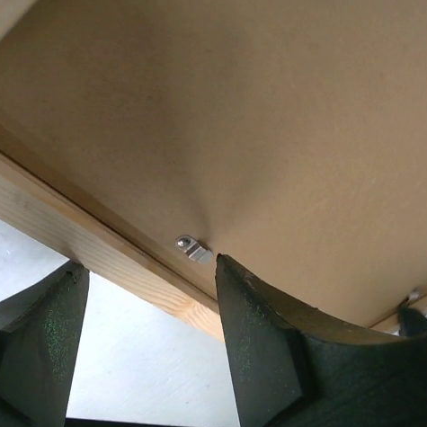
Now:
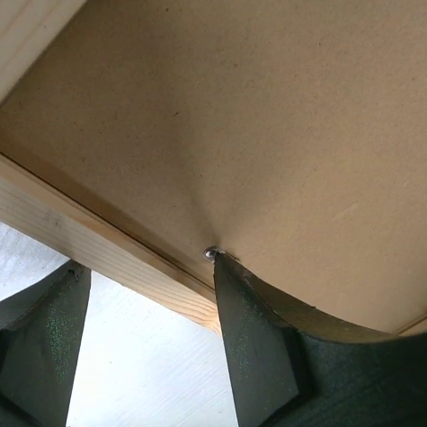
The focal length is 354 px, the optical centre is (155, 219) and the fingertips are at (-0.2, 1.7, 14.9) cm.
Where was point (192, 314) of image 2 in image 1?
[164, 304]
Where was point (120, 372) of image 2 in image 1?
[84, 357]
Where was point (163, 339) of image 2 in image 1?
[129, 323]
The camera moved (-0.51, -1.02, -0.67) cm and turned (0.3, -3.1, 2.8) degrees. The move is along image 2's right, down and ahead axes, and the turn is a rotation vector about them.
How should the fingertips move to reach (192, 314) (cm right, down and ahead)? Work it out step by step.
In image 1: (164, 304)
Lens distortion: small
With the camera's turn undone = (164, 304) rotated by (-0.3, 3.1, -2.8) degrees = (187, 305)
Parallax in y = 305 - 314 = -9 px, too small to triangulate
Depth by eye ≈ 16.9 cm
Right of the camera = (x - centre x) × depth / focal length = (192 - 155) × 16.9 / 354 = 1.8 cm
Down from the camera = (y - centre y) × depth / focal length = (314 - 219) × 16.9 / 354 = 4.5 cm
Offset = (right, down, depth) - fingertips = (1.8, 4.5, 16.9) - (-0.2, 1.7, 14.9) = (2.0, 2.8, 2.0) cm
Is that point where the fingertips would close? no
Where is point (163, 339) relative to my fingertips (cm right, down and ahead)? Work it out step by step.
In image 1: (129, 323)
Lens distortion: small
With the camera's turn undone = (129, 323) rotated by (-0.3, 3.1, -2.8) degrees = (153, 325)
Parallax in y = 325 - 339 = -14 px
Pixels from centre = 325 - 219 = 106 px
Depth = (focal length × move down - pixels from centre × move ahead) / parallax = (354 × (-1.02) - 106 × (-0.67)) / (-14) = (-361.08 - (-71.02)) / (-14) = -290.06 / (-14) = 20.7 cm
Right of the camera = (x - centre x) × depth / focal length = (163 - 155) × 20.7 / 354 = 0.5 cm
Down from the camera = (y - centre y) × depth / focal length = (339 - 219) × 20.7 / 354 = 7.0 cm
Offset = (right, down, depth) - fingertips = (0.5, 7.0, 20.7) - (-0.2, 1.7, 14.9) = (0.7, 5.3, 5.8) cm
Is that point where the fingertips would close? no
